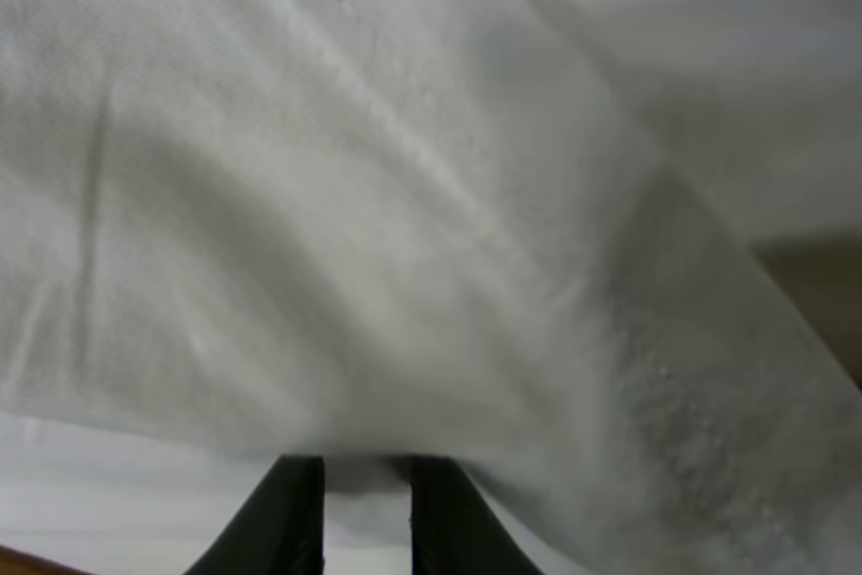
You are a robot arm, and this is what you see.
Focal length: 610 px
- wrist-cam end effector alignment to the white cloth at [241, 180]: left 2 centimetres, up 4 centimetres
